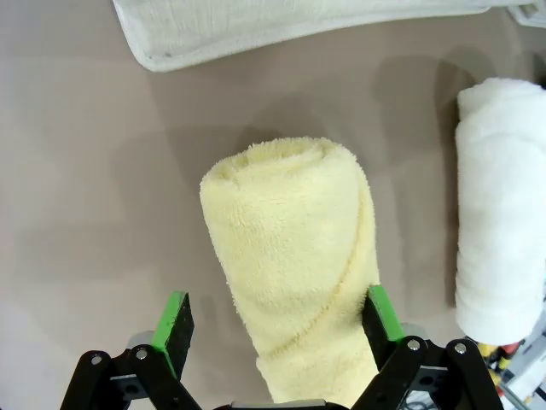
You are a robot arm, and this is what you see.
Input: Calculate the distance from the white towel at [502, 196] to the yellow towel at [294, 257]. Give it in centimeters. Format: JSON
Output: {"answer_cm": 14.8}
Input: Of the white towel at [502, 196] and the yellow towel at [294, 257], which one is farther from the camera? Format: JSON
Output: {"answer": "white towel"}
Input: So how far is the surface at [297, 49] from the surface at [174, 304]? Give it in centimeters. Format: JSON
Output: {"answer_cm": 15.4}
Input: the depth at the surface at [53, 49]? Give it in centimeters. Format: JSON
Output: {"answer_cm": 13.5}
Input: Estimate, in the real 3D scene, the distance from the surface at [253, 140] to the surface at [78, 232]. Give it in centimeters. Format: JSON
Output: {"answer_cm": 12.4}
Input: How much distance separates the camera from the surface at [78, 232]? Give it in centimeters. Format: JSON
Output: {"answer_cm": 16.7}
